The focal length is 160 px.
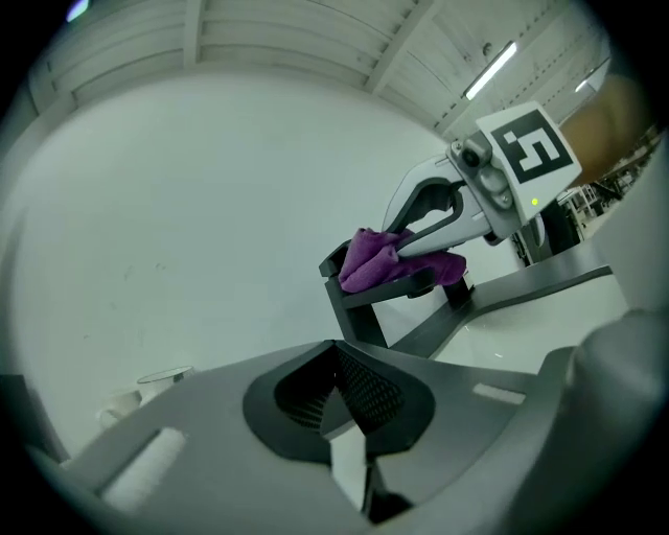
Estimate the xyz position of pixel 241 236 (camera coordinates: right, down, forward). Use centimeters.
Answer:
(-16.0, -4.8, 24.6)

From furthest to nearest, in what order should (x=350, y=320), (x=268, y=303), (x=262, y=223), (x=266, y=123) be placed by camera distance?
(x=266, y=123) > (x=262, y=223) > (x=268, y=303) > (x=350, y=320)

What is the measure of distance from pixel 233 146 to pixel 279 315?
1.365ft

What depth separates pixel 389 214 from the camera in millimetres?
160

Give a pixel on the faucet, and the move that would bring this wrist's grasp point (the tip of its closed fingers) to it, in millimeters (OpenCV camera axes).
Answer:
(355, 305), offset (15, -7, 64)

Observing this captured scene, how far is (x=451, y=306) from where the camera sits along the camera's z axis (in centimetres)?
33.2

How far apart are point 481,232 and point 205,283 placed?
13.68 inches

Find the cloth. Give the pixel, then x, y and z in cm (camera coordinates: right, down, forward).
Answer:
(377, 260), at (4.1, -0.4, 14.7)

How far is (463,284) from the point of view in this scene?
361 millimetres

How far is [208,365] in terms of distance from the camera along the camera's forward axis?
16.5 cm

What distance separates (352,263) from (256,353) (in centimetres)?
19.2

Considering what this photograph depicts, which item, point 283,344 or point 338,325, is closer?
point 283,344

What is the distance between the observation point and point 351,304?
7.09 inches

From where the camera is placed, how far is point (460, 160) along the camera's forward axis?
0.356 ft

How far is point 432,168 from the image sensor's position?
133 mm

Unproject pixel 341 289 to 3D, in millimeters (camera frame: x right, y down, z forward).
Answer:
(8, 33, 202)

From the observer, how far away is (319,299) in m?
0.265

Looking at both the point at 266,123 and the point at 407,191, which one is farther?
the point at 266,123

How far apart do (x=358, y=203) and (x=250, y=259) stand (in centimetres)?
28.3
